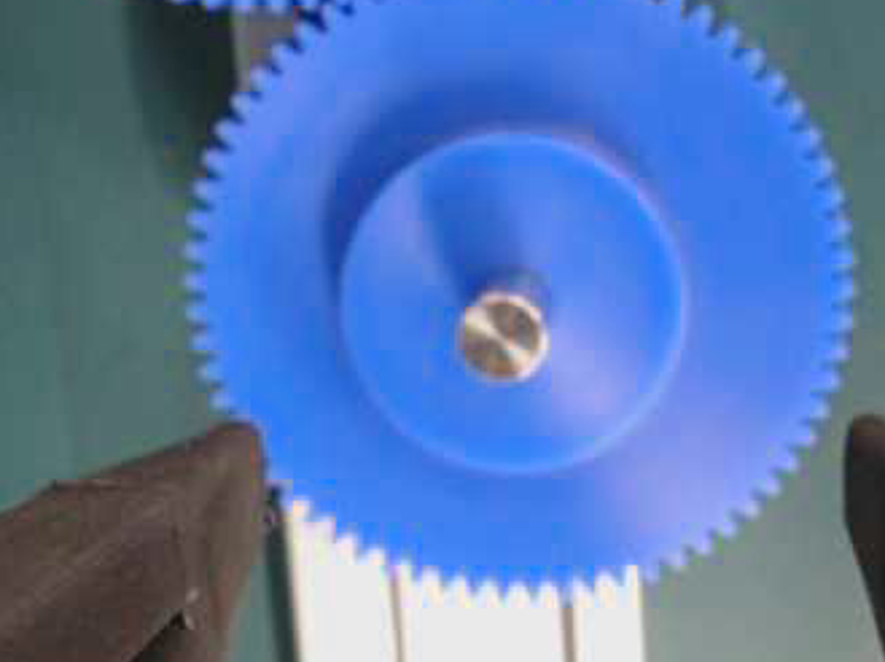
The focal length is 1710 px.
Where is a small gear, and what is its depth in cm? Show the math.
Pixel: (520, 259)
Opposite edges: (192, 270), (851, 270)
Span in pixels = 851 - 192 = 659 px
Physical span ≈ 10.1 cm
Distance = focal length × physical span / span in pixels = 1710 × 10.1 / 659 = 26.2 cm
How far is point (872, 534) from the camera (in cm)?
15.2
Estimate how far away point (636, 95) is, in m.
0.250
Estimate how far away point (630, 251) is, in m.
0.252
